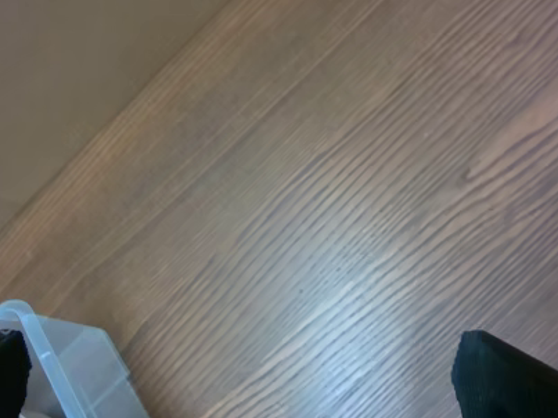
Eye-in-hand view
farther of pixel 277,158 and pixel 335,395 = Pixel 277,158
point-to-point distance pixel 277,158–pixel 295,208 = 0.064 m
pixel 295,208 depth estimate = 0.491 m
